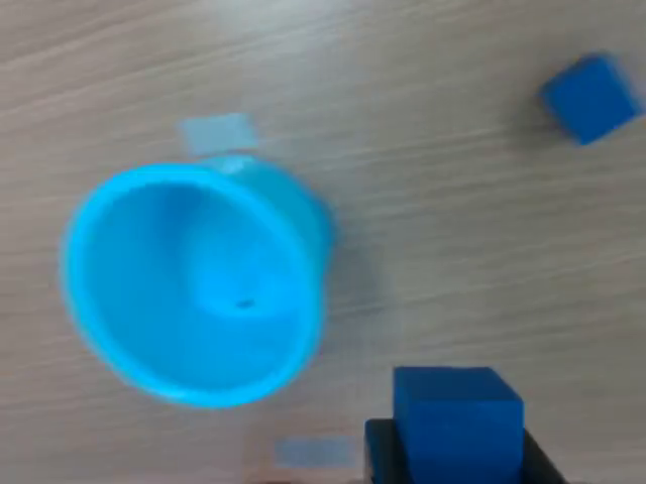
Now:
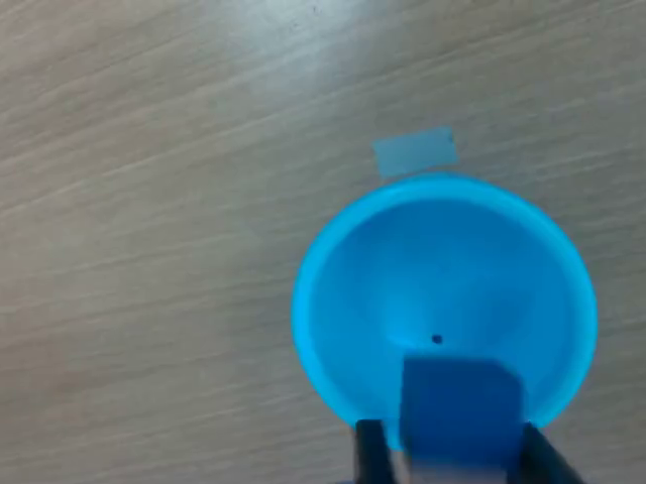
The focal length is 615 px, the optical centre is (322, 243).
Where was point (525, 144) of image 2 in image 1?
[312, 135]
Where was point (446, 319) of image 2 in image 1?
[244, 291]
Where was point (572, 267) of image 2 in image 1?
[287, 256]
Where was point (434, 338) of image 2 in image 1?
[234, 307]
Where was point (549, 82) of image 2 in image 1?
[332, 79]
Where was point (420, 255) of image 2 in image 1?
[220, 231]
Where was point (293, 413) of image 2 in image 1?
hidden
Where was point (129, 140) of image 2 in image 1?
out of view
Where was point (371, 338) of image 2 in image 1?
[170, 305]
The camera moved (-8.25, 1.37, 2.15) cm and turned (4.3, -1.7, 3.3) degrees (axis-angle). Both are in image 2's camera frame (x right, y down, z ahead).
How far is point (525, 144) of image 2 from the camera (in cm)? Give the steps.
In image 1: (312, 135)
Lens distortion: small
Corrected for the turn = (312, 135) rotated by (-4.3, 1.7, -3.3) degrees = (325, 182)
Shift in x = 325 - 525 = -200 px
Pixels from centre = 325 - 322 = 3 px
Depth = (focal length · move right - pixels from centre · move ahead) / shift = (615 · (-8.25) - 3 · 2.15) / (-200) = (-5073.75 - 6.45) / (-200) = -5080.2 / (-200) = 25.4 cm
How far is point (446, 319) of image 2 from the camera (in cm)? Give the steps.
In image 1: (244, 291)
Lens distortion: small
Corrected for the turn = (244, 291) rotated by (-4.3, 1.7, -3.3) degrees = (266, 341)
Shift in x = 266 - 446 = -180 px
Pixels from centre = 266 - 322 = -56 px
Depth = (focal length · move right - pixels from centre · move ahead) / shift = (615 · (-8.25) - (-56) · 2.15) / (-180) = (-5073.75 - (-120.4)) / (-180) = -4953.35 / (-180) = 27.5 cm
